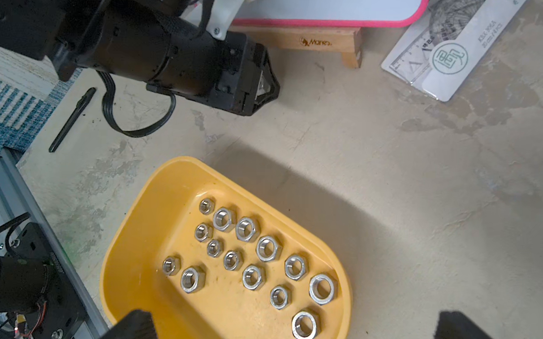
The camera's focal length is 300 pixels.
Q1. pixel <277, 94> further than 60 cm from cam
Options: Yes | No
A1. No

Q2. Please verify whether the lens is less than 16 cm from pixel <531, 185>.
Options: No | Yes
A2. No

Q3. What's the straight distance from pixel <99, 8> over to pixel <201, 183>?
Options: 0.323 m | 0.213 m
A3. 0.213 m

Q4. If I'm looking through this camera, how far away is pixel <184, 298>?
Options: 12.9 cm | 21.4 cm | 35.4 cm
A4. 35.4 cm

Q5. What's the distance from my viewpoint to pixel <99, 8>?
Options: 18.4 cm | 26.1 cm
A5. 18.4 cm

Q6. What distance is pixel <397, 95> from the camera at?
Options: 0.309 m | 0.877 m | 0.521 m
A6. 0.309 m

